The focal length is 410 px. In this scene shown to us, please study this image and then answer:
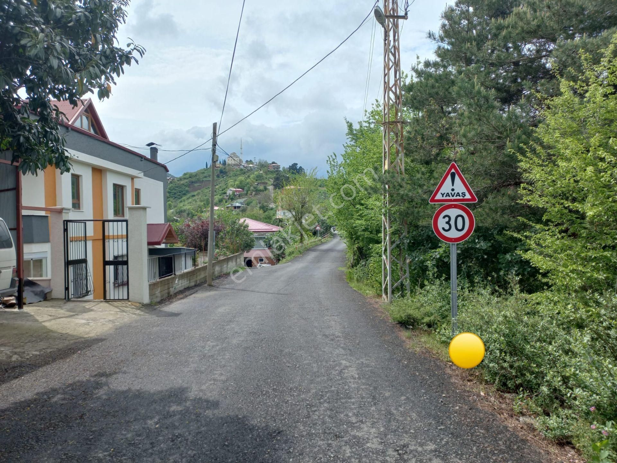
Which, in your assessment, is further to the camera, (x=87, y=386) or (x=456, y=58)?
(x=456, y=58)

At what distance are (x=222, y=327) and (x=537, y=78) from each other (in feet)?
30.0

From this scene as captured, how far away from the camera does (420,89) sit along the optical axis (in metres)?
11.3

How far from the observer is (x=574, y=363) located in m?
3.95

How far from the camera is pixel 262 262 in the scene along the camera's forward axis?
42.7 m

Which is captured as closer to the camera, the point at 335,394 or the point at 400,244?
the point at 335,394

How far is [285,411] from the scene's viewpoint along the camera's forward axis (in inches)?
170

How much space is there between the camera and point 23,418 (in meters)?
4.13

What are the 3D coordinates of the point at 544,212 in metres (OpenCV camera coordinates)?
(4.66, -0.38, 8.18)

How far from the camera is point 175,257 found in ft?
59.3

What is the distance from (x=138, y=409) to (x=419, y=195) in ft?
24.9

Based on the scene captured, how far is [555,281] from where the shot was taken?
6.71m

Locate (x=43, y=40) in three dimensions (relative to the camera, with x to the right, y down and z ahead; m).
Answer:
(-3.23, -2.32, 5.05)

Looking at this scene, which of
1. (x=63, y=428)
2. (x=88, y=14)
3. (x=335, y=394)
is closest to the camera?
(x=63, y=428)

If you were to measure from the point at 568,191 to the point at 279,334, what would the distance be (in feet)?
17.7

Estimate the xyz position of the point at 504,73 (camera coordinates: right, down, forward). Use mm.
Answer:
(4715, -3796, 9969)

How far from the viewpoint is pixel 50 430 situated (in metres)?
3.87

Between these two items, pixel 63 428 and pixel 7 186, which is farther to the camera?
pixel 7 186

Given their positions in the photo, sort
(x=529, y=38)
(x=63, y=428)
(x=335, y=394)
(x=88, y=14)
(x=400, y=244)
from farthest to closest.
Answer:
1. (x=400, y=244)
2. (x=529, y=38)
3. (x=88, y=14)
4. (x=335, y=394)
5. (x=63, y=428)

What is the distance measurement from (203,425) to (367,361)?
2.80 meters

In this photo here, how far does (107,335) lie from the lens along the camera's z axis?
25.8 feet

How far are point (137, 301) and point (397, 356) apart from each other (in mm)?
8010

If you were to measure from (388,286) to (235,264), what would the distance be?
598 inches
